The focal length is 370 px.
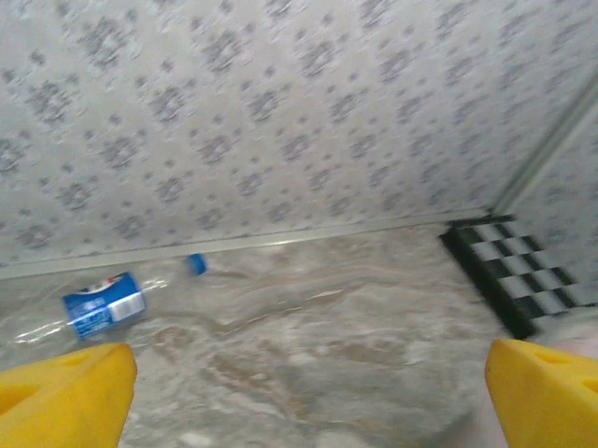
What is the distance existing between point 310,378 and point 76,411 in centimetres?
43.1

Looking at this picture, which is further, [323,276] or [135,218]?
[323,276]

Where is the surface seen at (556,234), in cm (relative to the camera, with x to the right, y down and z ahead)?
(52.5, 2.1, 75.3)

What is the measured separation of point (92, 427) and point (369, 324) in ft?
1.644

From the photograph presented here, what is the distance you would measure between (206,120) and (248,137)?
61mm

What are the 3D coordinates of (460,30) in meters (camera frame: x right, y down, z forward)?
(0.211, -0.262, 0.489)

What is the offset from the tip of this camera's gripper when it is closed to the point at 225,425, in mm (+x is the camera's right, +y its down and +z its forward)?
(-89, 191, 316)

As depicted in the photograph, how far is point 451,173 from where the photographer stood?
719 mm

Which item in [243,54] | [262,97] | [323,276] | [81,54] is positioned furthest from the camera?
[323,276]

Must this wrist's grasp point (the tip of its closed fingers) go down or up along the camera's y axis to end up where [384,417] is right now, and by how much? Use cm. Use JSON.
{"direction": "down", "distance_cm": 20.6}

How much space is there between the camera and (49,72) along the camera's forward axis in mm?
355

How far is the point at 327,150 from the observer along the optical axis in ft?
1.838

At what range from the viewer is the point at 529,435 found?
0.077 m

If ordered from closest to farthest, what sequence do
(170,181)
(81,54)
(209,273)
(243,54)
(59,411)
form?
(59,411)
(81,54)
(243,54)
(170,181)
(209,273)

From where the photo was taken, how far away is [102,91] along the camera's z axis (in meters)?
0.385

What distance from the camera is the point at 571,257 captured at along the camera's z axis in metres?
0.731

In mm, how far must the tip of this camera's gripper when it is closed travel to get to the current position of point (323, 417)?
398

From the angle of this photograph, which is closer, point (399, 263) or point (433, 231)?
point (399, 263)

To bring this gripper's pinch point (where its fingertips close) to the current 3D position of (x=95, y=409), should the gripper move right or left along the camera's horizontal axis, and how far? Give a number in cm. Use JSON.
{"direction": "left", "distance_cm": 4.6}

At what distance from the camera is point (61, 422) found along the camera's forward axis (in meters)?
0.067

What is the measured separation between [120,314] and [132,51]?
0.290m

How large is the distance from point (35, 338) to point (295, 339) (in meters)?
0.314

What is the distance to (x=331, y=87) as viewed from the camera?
48.3cm

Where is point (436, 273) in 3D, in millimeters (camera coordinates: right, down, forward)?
(237, 86, 652)

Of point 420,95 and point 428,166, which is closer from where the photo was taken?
point 420,95

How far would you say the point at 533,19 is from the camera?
20.43 inches

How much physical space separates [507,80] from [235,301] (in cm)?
55.4
